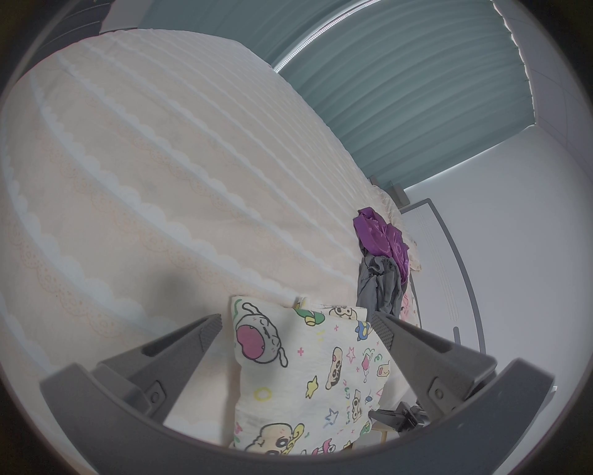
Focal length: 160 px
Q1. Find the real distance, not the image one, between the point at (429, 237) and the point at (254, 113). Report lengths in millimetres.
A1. Approximately 1534 mm.

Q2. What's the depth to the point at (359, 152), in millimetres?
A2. Somewhere near 1424 mm.

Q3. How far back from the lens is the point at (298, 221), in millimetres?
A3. 272 mm or so.

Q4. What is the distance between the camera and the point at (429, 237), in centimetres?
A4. I'd estimate 114.1 cm.

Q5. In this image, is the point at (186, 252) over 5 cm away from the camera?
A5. Yes

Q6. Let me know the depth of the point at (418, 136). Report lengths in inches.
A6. Maybe 44.3 in.

